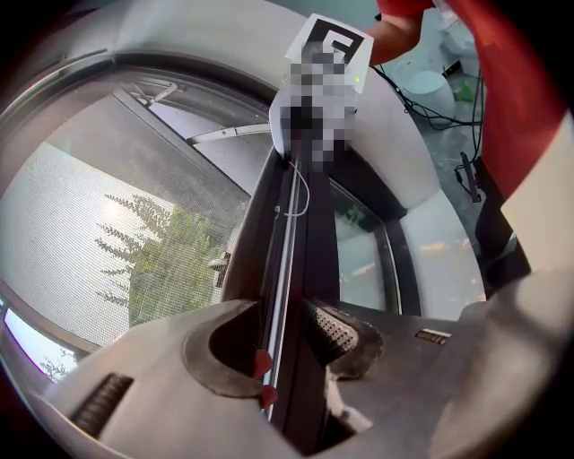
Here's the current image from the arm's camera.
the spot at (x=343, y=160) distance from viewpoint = 441 millimeters.
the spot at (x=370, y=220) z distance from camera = 665 millimeters.
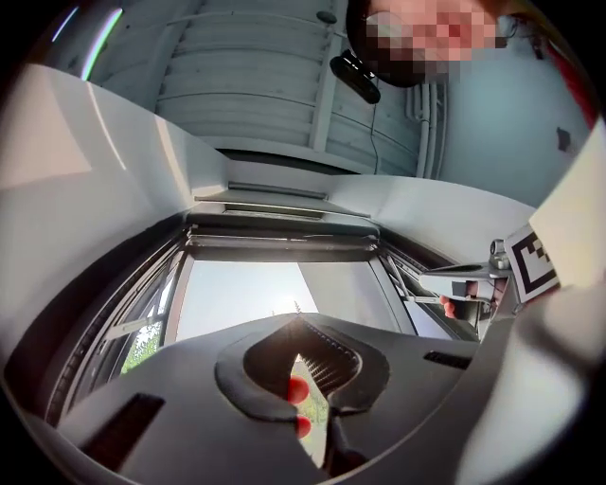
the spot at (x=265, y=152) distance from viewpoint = 1023 millimeters.
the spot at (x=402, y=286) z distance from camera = 426 millimeters.
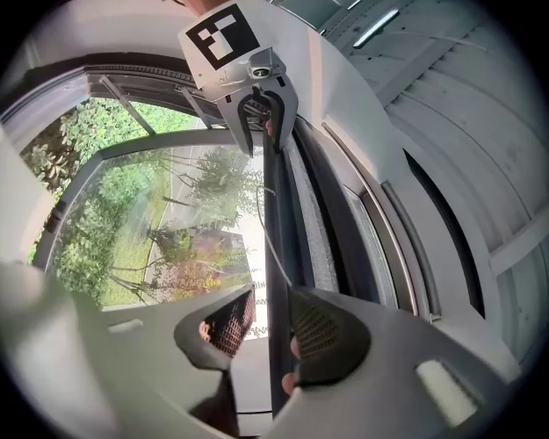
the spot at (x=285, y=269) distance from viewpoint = 119 millimeters.
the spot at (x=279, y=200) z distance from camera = 147 millimeters.
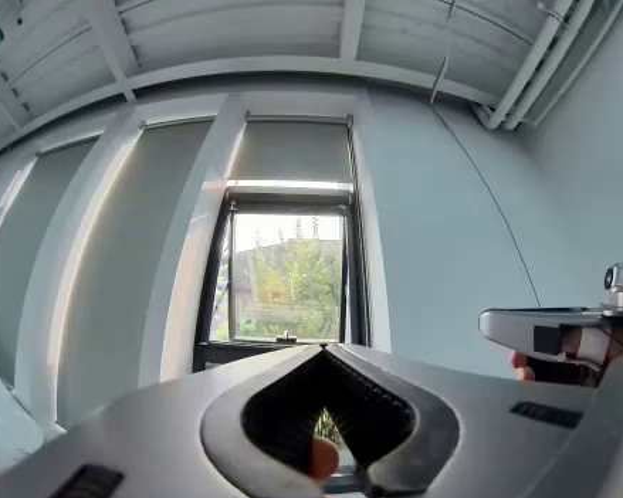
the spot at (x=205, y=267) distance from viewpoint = 959 millimeters.
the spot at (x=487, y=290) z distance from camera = 712 millimeters.
